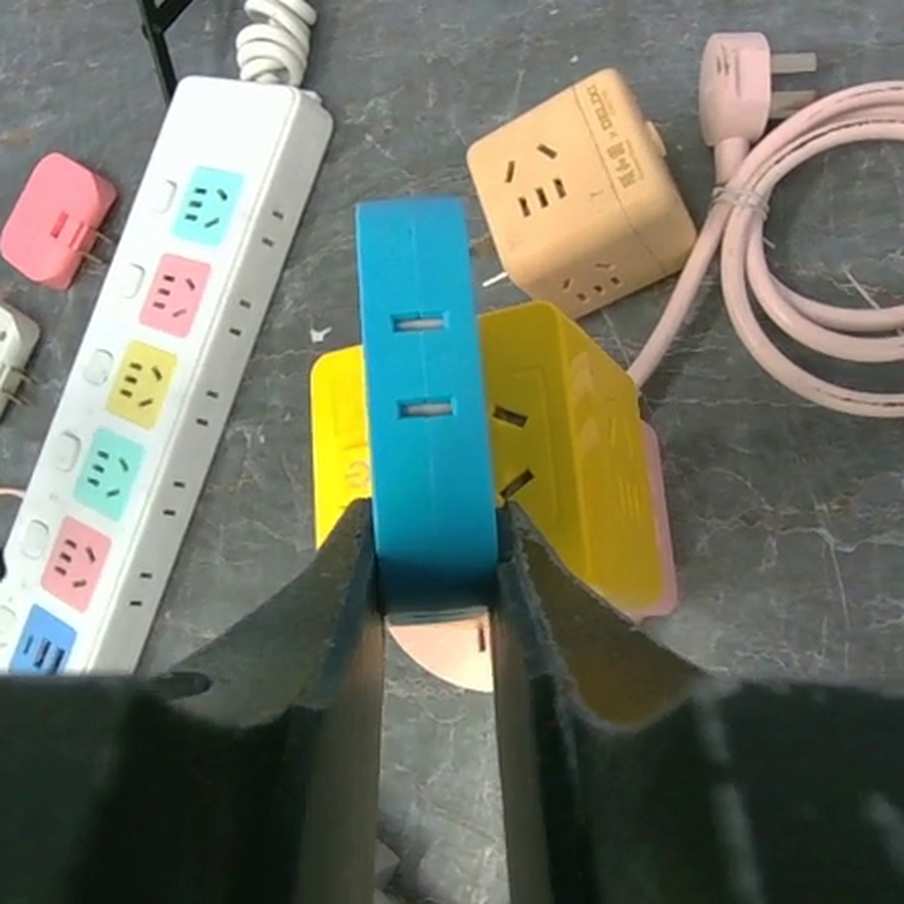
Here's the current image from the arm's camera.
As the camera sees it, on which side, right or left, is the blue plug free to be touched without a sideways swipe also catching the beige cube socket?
left

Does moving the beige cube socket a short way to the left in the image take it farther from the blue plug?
no

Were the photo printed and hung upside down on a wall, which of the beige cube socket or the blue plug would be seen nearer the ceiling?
the blue plug

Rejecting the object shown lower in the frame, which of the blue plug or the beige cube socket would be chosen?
the beige cube socket

